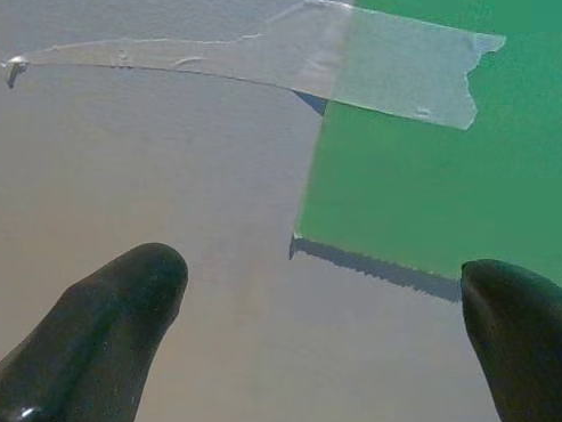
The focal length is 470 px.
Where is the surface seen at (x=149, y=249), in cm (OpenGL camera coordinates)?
(-2.8, -0.8, -9.9)

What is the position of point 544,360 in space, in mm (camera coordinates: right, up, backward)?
(41, -23, -71)

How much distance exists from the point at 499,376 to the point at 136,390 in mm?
65

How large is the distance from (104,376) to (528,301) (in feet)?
0.229

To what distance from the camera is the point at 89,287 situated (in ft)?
0.247

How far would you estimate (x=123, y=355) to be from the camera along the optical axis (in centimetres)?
7.2

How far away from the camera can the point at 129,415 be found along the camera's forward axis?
0.078 metres

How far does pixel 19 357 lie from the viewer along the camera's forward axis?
6.2cm

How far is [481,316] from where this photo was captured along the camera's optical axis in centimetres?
9.1

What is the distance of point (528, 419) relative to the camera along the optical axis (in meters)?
0.074

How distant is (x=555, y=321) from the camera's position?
0.235 feet

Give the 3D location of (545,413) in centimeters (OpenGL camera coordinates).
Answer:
(4.0, -3.1, -6.9)

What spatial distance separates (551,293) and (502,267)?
16 mm

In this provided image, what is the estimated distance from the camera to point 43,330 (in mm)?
65

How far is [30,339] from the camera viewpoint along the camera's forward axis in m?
0.065

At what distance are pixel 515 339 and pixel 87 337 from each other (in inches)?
2.74
